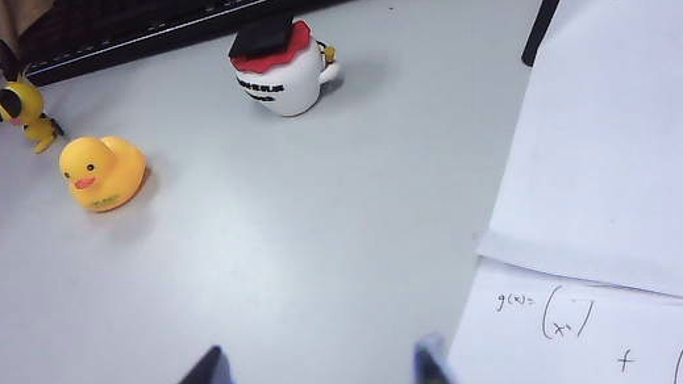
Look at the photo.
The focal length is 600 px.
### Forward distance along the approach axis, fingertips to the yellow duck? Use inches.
8.4 inches

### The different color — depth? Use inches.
13.6 inches

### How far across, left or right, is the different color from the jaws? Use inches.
2.1 inches to the left

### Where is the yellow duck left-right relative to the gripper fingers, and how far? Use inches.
6.0 inches to the left

